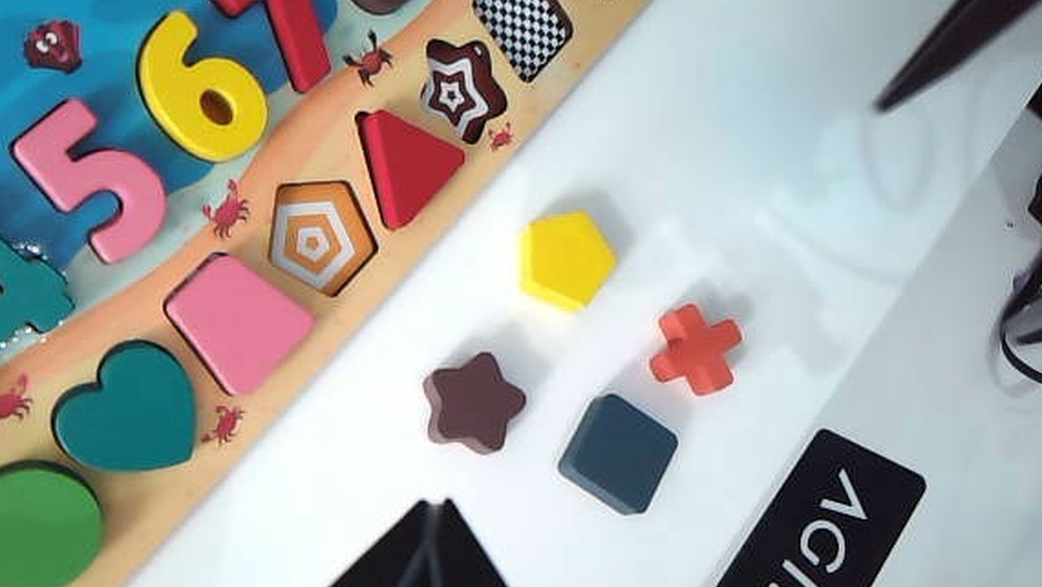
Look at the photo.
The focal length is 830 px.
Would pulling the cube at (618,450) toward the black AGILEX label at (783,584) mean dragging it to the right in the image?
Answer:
yes
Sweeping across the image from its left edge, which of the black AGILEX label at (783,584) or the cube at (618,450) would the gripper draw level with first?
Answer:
the cube
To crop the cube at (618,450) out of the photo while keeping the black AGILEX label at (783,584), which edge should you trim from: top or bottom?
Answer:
top
